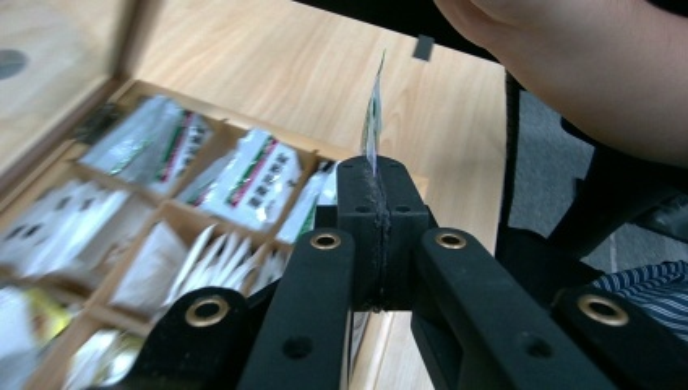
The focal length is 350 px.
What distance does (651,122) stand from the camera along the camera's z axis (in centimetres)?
25.1

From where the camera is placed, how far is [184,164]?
0.758ft

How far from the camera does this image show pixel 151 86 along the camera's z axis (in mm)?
256

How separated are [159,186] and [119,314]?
0.251 feet

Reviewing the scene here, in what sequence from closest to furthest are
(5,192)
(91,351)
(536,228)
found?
(91,351) → (5,192) → (536,228)

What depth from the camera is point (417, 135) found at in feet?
1.18

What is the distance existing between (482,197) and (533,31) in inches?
6.14

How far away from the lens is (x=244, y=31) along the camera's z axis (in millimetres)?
420

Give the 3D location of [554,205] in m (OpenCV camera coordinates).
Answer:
(0.670, 0.033, 1.119)

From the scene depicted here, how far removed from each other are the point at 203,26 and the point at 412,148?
0.29 m

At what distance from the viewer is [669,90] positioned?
0.765 feet

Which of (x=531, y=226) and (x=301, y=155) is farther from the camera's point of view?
(x=531, y=226)

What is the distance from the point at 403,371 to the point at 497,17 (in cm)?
23.4

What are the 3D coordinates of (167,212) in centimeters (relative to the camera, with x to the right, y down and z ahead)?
(-10.6, 1.0, 21.2)

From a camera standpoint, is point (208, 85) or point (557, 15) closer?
point (557, 15)

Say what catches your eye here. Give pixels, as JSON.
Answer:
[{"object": "thin tea bag packet", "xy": [375, 106]}]

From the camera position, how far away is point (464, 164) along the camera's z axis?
346 millimetres

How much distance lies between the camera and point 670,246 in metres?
1.12
